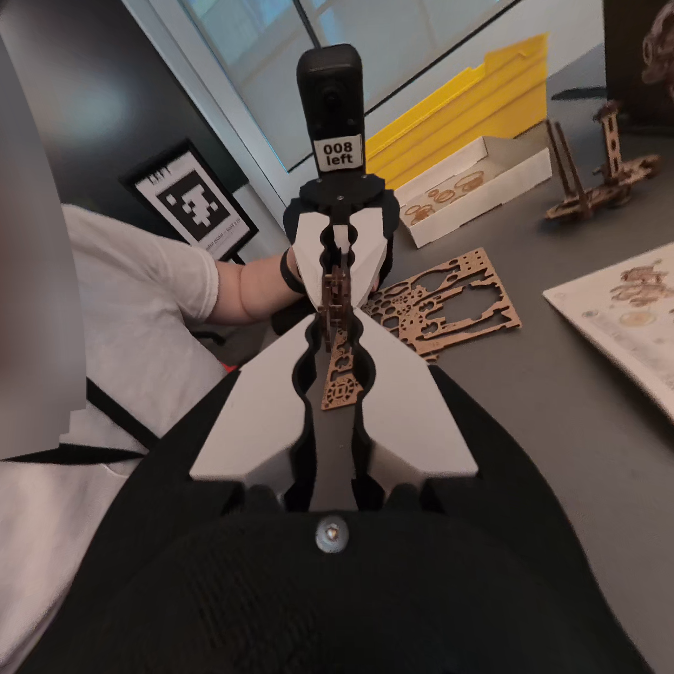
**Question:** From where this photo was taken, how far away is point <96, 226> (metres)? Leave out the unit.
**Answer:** 0.311

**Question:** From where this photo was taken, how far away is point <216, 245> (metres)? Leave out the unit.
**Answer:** 0.896

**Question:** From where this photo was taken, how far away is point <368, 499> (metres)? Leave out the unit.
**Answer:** 0.191

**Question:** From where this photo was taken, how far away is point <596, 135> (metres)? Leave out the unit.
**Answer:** 0.343

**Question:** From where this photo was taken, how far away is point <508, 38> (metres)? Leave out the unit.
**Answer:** 2.109

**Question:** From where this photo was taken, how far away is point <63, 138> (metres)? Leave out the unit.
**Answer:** 1.202

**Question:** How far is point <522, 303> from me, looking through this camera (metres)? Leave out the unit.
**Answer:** 0.234

